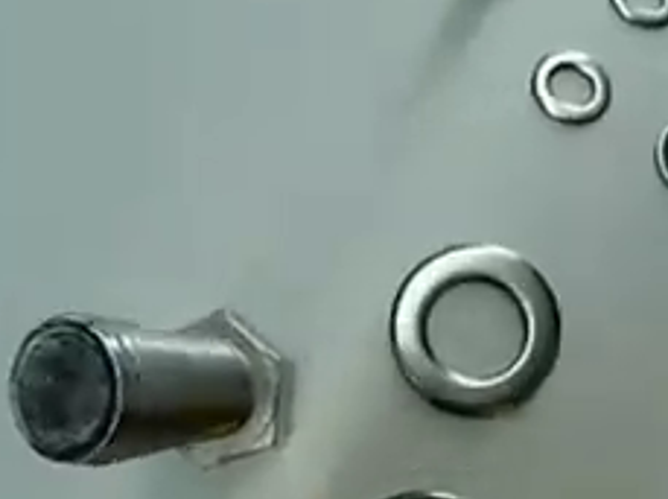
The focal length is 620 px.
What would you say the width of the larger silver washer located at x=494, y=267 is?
3.6 cm

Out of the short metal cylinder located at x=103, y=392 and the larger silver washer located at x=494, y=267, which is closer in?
The short metal cylinder

